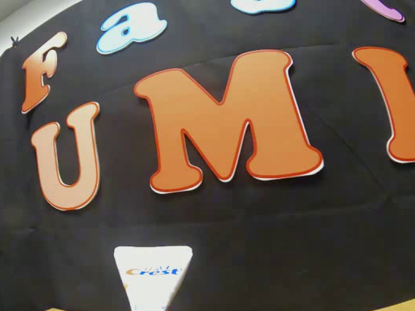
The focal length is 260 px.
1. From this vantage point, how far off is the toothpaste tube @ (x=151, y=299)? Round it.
5 inches
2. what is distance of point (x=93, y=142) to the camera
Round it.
25 inches
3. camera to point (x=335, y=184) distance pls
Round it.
18 inches
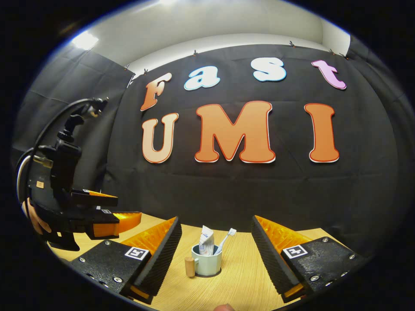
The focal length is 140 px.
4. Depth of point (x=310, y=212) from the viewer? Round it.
17 inches
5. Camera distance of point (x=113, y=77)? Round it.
33 inches
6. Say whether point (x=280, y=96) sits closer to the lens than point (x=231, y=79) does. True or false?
true
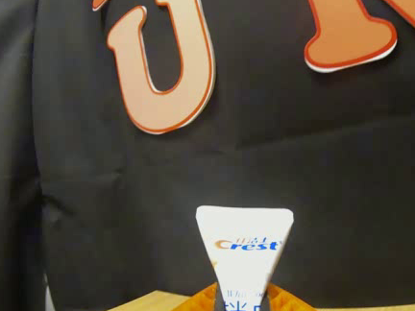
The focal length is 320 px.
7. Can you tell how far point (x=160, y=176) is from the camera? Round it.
24 inches
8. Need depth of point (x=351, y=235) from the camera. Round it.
15 inches
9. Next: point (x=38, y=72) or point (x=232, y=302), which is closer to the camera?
point (x=232, y=302)
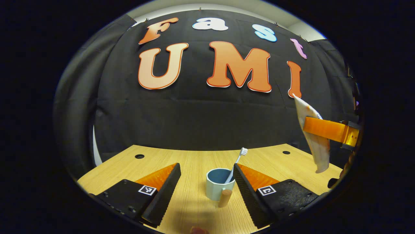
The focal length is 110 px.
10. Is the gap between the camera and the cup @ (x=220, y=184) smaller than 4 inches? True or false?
false
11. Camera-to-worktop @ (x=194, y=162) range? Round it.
19 inches
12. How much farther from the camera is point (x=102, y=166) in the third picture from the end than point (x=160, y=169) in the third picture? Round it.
9 inches
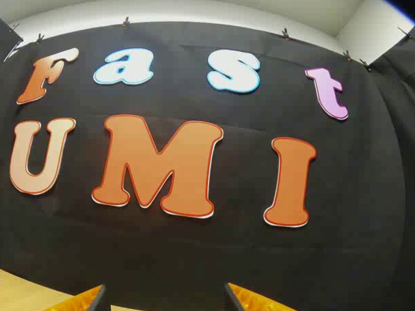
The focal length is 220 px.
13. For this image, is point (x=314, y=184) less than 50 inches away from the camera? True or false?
true
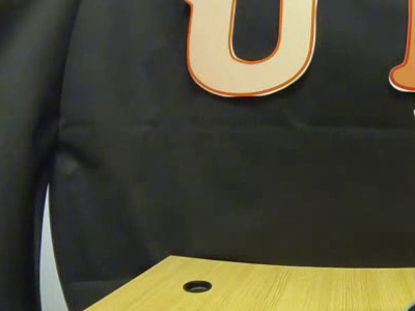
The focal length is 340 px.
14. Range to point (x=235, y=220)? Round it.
29 inches
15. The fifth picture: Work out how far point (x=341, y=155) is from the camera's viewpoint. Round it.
27 inches
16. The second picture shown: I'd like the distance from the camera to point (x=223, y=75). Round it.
27 inches
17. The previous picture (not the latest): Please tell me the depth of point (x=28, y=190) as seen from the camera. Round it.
23 inches
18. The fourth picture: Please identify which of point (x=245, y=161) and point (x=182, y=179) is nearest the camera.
point (x=182, y=179)
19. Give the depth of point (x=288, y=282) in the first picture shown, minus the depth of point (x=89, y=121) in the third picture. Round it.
-10 inches
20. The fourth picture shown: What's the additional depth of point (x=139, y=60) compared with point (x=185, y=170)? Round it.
3 inches
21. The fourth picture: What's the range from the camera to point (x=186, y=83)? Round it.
20 inches
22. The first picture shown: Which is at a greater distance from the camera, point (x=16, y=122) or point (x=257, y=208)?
point (x=16, y=122)
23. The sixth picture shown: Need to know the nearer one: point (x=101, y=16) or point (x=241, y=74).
point (x=241, y=74)
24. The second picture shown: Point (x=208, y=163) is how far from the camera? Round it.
25 inches
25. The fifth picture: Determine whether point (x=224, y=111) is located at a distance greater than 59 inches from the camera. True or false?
false
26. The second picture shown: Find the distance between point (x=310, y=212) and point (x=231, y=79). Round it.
33 inches
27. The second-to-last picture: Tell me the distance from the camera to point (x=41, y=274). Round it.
20 inches
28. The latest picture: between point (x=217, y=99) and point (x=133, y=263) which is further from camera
point (x=133, y=263)
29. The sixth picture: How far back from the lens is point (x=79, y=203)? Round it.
34 inches
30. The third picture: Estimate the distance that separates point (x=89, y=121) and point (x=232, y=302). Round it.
28 inches
